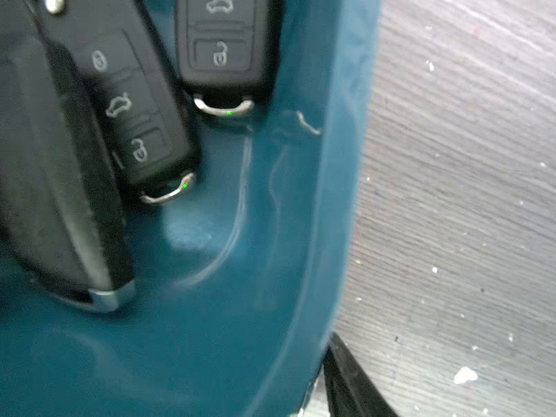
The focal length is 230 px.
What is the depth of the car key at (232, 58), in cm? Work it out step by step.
True size ≈ 3.0 cm
Endpoints: (177, 58), (277, 58)
Apparent size = 277 − 177 = 100 px
Distance = focal length × true size ÷ apparent size = 230 × 3.0 ÷ 100 = 6.9 cm
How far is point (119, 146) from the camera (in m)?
0.071
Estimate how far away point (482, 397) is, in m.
0.105
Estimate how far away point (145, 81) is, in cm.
6.9
